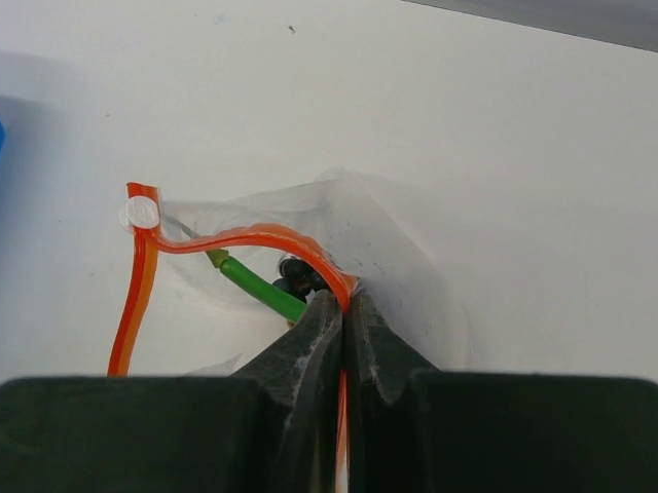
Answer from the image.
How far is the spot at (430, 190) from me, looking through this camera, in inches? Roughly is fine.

18 inches.

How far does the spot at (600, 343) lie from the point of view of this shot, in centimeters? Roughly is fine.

41 centimeters.

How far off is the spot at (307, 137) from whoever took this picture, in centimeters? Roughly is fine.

48 centimeters.

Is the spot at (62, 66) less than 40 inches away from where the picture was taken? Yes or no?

Yes.

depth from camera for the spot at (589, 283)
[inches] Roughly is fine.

17 inches.

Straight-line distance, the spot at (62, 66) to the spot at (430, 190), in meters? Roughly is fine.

0.44 meters.

